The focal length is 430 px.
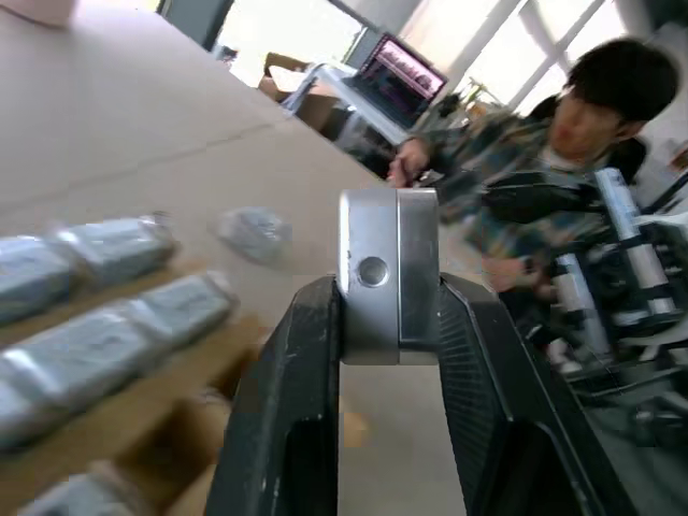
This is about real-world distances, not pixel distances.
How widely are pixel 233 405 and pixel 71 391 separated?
0.10 metres

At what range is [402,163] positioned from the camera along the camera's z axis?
112.4 cm

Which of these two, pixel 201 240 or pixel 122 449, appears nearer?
pixel 122 449

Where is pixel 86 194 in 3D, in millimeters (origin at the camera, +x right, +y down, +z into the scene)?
(-162, -42, 267)

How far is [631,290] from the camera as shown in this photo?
7.18 inches

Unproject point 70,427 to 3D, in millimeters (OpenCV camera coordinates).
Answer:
(-86, 53, 133)

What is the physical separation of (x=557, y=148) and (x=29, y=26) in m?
1.01

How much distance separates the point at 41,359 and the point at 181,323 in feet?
0.17

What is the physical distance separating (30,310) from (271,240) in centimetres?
18.5

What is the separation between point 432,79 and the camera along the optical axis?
4.941 ft

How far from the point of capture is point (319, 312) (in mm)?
79

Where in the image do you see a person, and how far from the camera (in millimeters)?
[559, 161], 1011 millimeters

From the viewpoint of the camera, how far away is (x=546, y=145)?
1.04 metres

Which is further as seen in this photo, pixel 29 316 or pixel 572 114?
pixel 572 114

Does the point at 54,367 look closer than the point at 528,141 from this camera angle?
Yes

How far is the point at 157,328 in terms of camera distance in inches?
6.73

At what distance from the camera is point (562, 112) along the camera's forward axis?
3.141 feet

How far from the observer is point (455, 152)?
1.14 m
